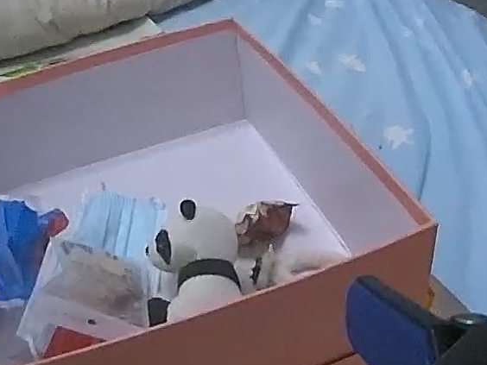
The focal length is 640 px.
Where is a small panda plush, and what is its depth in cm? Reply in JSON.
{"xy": [199, 246], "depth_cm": 42.5}
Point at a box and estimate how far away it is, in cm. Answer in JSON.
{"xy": [199, 114], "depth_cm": 64.9}
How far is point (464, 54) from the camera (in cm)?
69.6
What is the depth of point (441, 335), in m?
0.089
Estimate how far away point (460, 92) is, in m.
0.631
